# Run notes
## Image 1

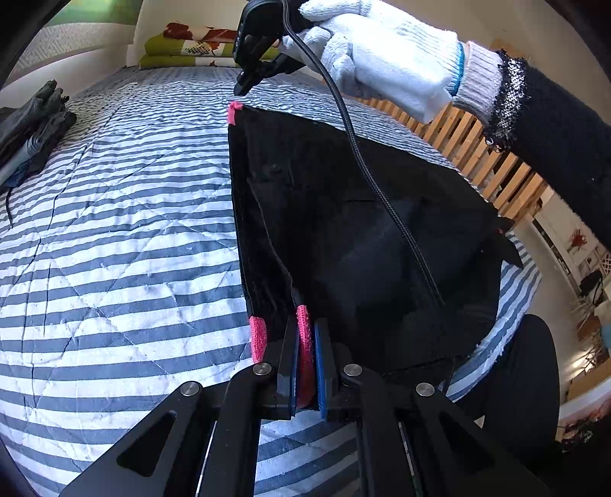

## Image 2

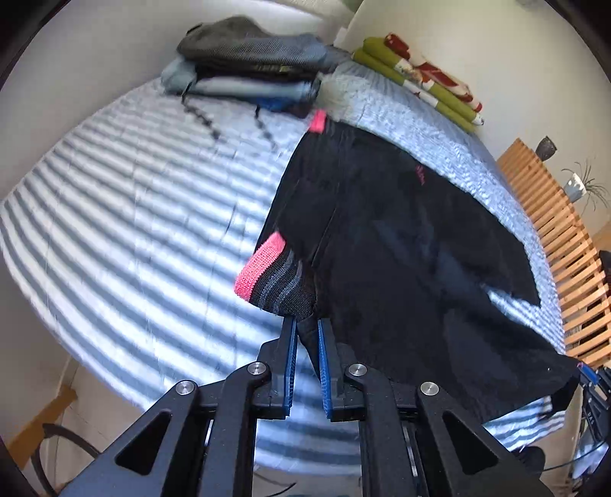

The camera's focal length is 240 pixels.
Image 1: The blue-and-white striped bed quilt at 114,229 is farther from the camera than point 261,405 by 108 mm.
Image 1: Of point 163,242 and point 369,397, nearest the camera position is point 369,397.
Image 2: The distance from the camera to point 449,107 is 952 mm.
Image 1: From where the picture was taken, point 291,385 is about 71 mm away.
